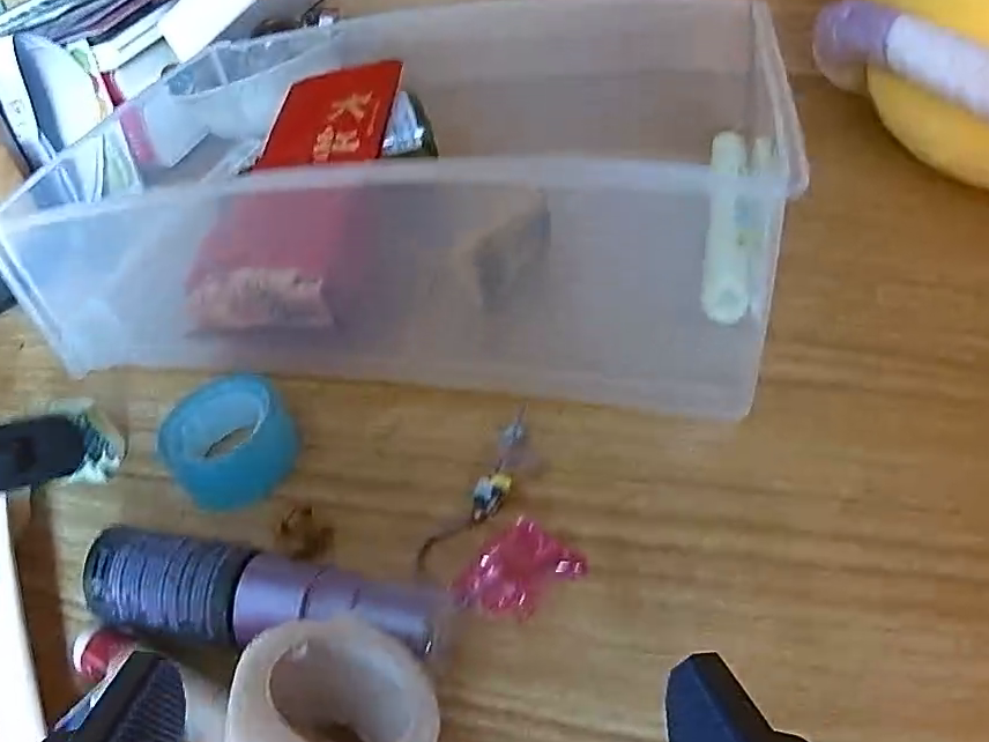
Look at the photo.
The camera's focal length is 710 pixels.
> If a cloth were dragged sideways across the view toward the left, which would be the final one it met, the blue tape roll at (220, 476) or the pink charm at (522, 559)?
the blue tape roll
> Looking at this photo, which side of the pink charm holds the blue tape roll at (220, 476), left or right?
left
> If y grows downward from the top of the photo, does the pink charm have a bigger y than the translucent tape roll at (335, 721)?
no
